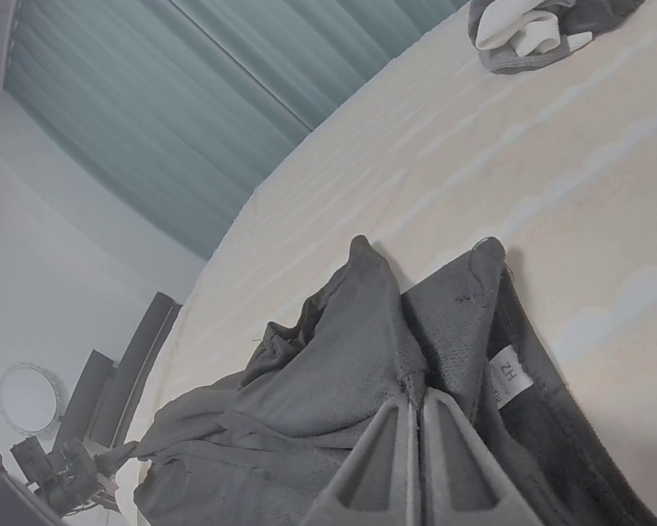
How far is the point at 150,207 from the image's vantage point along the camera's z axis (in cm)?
229.8

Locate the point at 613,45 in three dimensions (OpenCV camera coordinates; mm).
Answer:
(218, -179, 129)

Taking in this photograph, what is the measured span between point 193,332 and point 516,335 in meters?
0.727

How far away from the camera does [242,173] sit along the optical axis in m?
1.926

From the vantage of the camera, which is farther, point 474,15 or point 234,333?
point 234,333

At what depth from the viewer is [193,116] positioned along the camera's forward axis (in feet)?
5.496

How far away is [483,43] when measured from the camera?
22.2cm

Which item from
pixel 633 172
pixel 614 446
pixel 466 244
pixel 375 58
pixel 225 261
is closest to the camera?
pixel 614 446

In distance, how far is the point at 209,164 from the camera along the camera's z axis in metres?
1.922

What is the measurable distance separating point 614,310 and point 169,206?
2.611 meters

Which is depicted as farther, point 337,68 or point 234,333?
point 337,68

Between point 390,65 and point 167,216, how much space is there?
2.119 m

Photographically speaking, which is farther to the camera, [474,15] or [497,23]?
[474,15]

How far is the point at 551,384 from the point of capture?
83 millimetres

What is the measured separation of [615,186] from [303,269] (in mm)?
304

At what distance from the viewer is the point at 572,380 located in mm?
81

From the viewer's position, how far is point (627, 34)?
11.9cm

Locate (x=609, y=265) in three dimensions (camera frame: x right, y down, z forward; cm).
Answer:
(11.3, 0.3, 8.6)

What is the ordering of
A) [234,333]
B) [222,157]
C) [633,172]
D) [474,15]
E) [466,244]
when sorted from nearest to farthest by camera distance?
1. [633,172]
2. [466,244]
3. [474,15]
4. [234,333]
5. [222,157]

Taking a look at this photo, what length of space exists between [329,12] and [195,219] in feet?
5.738

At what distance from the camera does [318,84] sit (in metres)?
1.396

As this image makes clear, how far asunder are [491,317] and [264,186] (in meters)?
1.270

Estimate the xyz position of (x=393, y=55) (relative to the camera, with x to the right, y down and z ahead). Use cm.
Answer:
(26.5, -98.7, 120.6)
